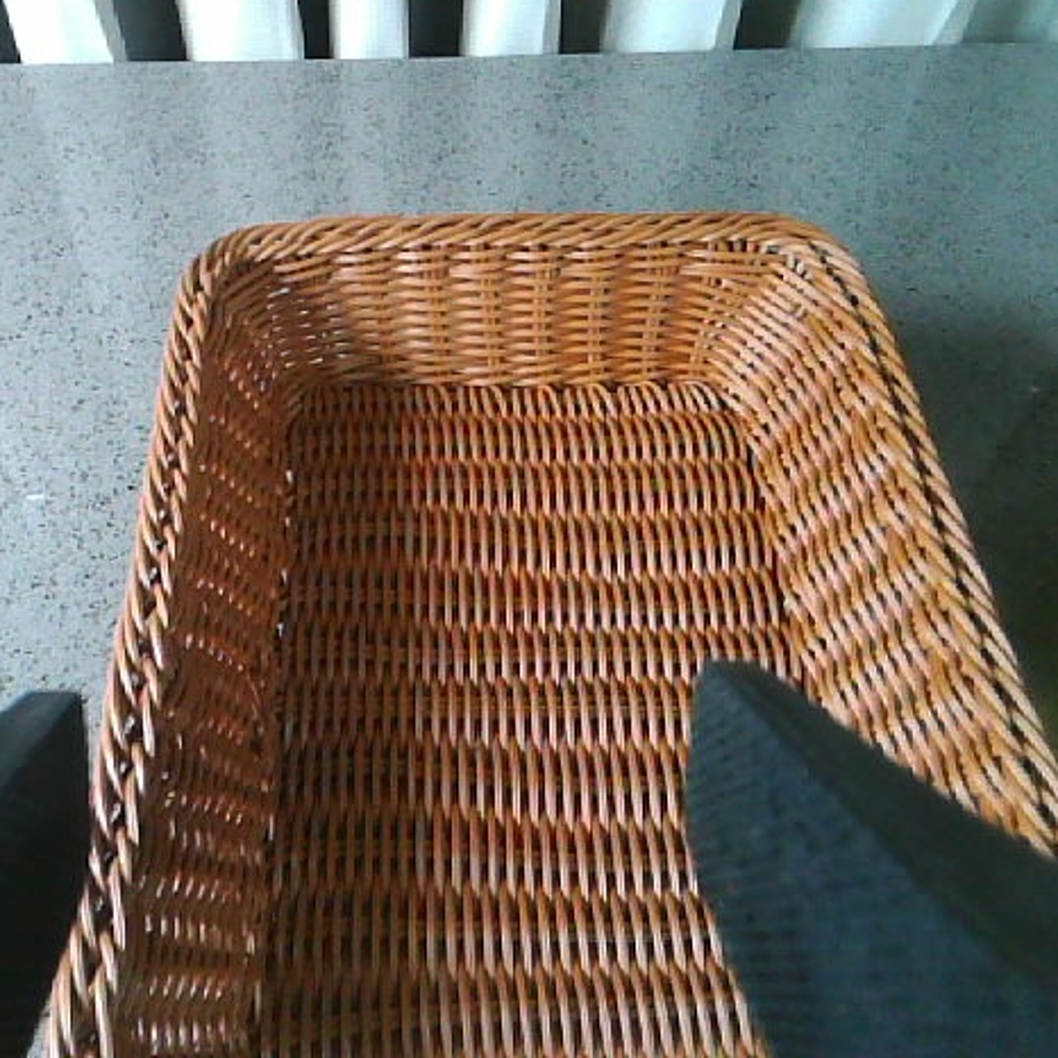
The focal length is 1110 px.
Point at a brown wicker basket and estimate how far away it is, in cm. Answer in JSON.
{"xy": [489, 473], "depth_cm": 41.2}
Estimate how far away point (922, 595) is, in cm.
32.4
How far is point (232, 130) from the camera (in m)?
0.561
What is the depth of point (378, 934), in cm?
31.5
